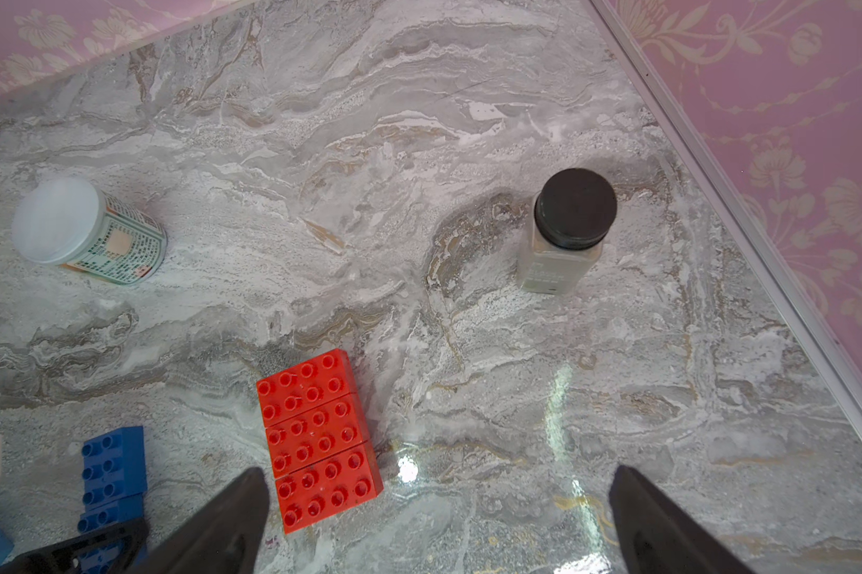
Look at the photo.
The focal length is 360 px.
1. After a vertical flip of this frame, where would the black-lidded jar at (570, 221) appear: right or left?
Right
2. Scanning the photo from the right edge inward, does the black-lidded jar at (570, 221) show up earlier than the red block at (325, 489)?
Yes
